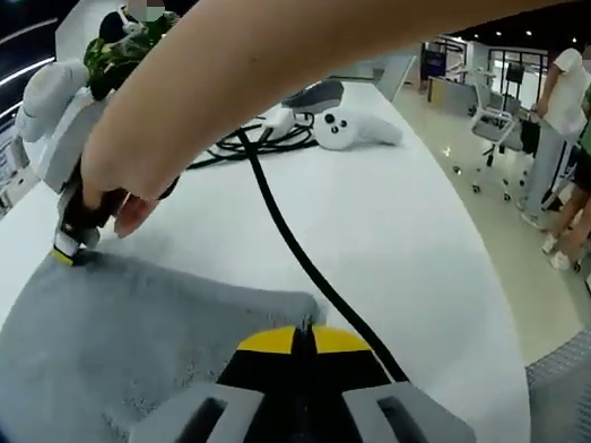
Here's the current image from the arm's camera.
point (x=171, y=269) depth	167mm.
lens-to-point (x=133, y=352) distance	112mm.
point (x=227, y=37) depth	63mm.
range to point (x=434, y=336)	112mm.
far object point (x=259, y=301) vs point (x=512, y=163)	Point (x=512, y=163).
point (x=278, y=306) depth	134mm.
